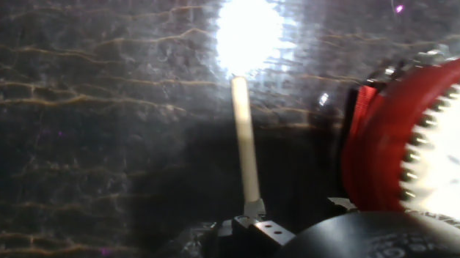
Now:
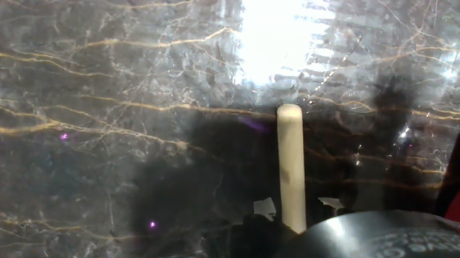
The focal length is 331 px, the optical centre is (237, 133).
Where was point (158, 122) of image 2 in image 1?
[152, 92]
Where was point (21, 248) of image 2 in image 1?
[61, 185]
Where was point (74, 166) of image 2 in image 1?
[97, 125]
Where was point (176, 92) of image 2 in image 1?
[164, 71]
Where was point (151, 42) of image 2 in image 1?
[146, 39]
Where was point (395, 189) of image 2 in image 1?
[312, 129]
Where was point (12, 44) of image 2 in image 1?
[52, 44]
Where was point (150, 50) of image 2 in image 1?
[145, 44]
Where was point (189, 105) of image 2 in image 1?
[173, 80]
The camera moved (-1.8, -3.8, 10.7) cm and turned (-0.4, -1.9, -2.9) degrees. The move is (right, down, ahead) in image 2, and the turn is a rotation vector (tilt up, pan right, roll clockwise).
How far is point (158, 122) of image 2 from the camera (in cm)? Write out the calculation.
Same point in image 1: (152, 92)
Lens distortion: small
Corrected for the turn = (152, 92) rotated by (0.4, 1.9, 2.9) degrees = (166, 86)
Parallax in y = 86 − 122 = -36 px
Pixels from centre = 86 − 133 = -47 px
Depth = (focal length × move down − pixels from centre × move ahead) / parallax = (331 × (-3.8) − (-47) × 10.7) / (-36) = (-1257.8 − (-502.9)) / (-36) = -754.9 / (-36) = 21.0 cm
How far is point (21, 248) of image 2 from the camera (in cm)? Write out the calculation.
Same point in image 1: (61, 185)
Lens distortion: small
Corrected for the turn = (61, 185) rotated by (0.4, 1.9, 2.9) degrees = (73, 173)
Parallax in y = 173 − 248 = -75 px
Pixels from centre = 173 − 133 = 40 px
Depth = (focal length × move down − pixels from centre × move ahead) / parallax = (331 × (-3.8) − 40 × 10.7) / (-75) = (-1257.8 − 428) / (-75) = -1685.8 / (-75) = 22.5 cm
